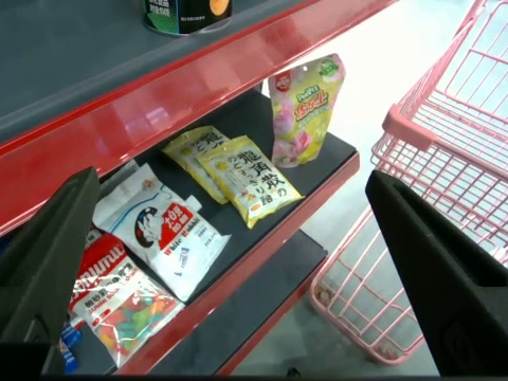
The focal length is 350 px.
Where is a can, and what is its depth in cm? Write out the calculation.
Position in the image: (178, 17)
Edge pixels: (144, 17), (227, 17)
Apparent size = 227 - 144 = 83 px
True size ≈ 5.7 cm
Depth = focal length · true size / apparent size = 350 · 5.7 / 83 = 24.0 cm
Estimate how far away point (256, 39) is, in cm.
25.4
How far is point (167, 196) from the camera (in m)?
0.61
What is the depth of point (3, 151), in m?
0.17
